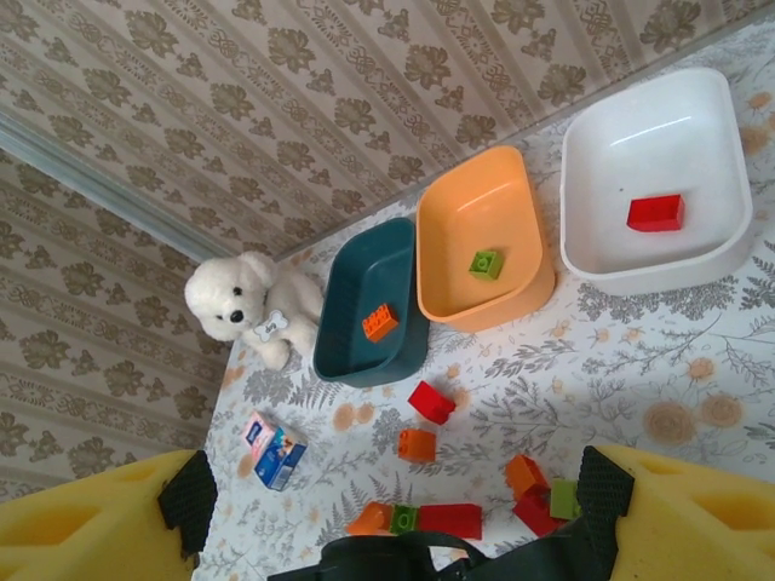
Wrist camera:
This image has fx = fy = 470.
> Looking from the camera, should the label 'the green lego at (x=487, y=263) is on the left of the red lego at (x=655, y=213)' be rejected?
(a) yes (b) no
b
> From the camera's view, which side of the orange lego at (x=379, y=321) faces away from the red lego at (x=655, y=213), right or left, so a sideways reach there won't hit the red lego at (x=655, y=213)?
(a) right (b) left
b
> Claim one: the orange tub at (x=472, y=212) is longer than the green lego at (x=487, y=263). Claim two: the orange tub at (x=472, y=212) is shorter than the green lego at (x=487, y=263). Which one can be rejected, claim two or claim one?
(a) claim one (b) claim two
b
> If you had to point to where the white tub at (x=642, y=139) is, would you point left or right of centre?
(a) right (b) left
a
